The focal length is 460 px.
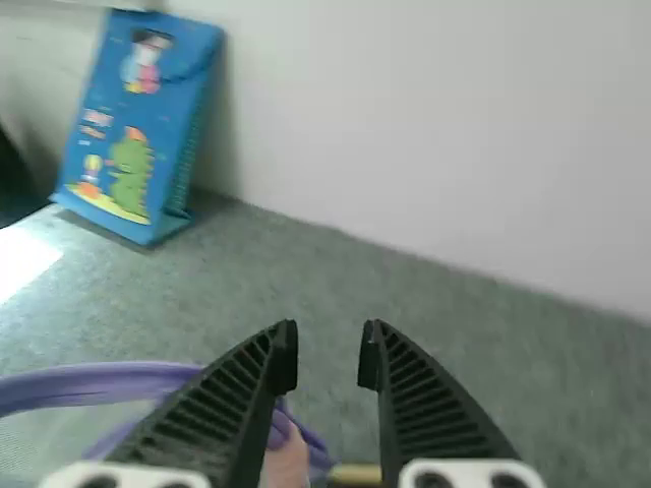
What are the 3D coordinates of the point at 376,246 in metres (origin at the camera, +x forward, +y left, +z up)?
(0.497, -0.060, -0.006)

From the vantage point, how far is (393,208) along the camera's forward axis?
0.514 meters

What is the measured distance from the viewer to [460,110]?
0.418 metres

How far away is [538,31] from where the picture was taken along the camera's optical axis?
0.356m

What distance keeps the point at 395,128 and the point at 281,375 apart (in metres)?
0.381

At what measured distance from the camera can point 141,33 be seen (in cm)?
54.3

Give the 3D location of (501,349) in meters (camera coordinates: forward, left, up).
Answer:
(0.382, -0.149, -0.089)

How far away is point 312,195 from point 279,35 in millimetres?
182

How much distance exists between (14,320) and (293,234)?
290 mm

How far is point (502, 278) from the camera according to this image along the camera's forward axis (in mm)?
475

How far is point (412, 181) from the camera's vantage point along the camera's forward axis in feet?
1.591

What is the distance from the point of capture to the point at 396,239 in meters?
0.525

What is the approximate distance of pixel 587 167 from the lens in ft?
1.291

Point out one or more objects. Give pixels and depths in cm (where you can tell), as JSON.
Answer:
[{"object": "blue printed bag", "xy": [138, 122], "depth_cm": 54.6}, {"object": "purple zipper", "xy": [102, 384]}]

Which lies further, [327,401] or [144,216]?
[144,216]

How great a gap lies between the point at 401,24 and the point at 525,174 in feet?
0.569
